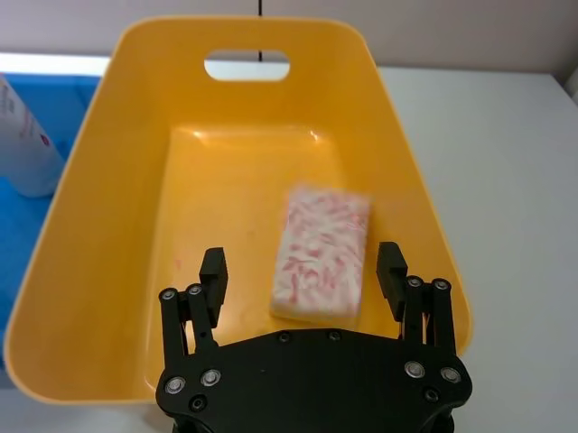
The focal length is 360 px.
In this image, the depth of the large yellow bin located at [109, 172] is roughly 229mm.
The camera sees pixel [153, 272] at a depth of 254mm.
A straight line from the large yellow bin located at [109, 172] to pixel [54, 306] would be 94mm long.
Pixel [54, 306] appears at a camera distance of 167mm.
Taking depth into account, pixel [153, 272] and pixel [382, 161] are 177mm apart.
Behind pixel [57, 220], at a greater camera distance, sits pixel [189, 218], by 108mm.
